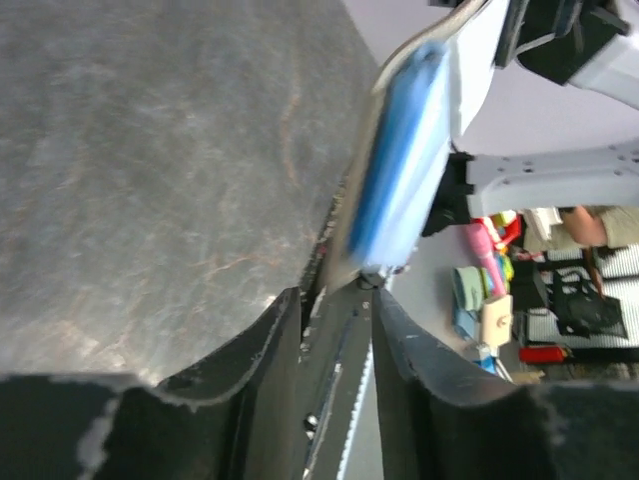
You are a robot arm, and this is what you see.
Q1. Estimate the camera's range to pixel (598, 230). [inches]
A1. 57.0

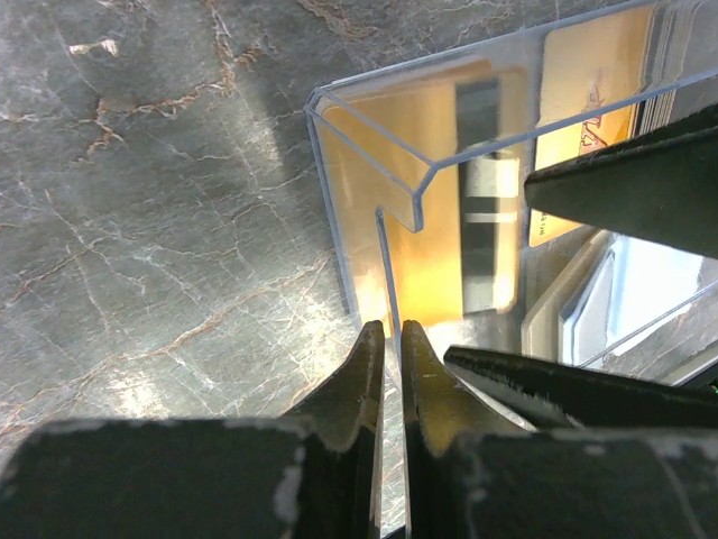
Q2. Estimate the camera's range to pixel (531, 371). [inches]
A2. 4.1

